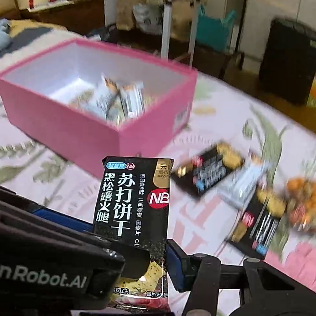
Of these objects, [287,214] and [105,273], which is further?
[287,214]

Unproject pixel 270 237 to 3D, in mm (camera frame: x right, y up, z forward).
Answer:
(156, -100, 291)

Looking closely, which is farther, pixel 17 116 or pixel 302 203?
pixel 17 116

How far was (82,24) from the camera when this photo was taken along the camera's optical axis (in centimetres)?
115.2

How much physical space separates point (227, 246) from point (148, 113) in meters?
0.192

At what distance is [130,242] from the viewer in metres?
0.139

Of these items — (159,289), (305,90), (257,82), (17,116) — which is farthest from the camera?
(257,82)

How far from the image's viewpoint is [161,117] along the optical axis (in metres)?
0.334

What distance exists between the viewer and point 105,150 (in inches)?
11.33

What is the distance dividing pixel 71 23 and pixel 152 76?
97.8cm

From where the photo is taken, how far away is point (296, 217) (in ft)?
0.937

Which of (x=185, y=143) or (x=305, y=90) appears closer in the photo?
(x=185, y=143)

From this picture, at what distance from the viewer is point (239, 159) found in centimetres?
38.2

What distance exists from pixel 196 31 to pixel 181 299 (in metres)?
1.439

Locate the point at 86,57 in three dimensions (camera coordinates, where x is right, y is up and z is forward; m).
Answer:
(-0.145, 0.222, 0.477)

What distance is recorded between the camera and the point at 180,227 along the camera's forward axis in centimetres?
29.8

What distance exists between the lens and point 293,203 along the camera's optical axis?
30.4 cm

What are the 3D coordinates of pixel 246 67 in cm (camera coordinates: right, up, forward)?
(67.5, 69.3, 165.6)

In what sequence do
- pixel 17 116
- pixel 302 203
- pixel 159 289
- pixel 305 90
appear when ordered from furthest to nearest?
pixel 305 90 → pixel 17 116 → pixel 302 203 → pixel 159 289

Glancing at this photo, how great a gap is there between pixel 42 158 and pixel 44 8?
3.261 ft

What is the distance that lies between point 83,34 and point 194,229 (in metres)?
1.274

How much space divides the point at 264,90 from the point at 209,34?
0.512m

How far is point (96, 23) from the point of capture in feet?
4.025
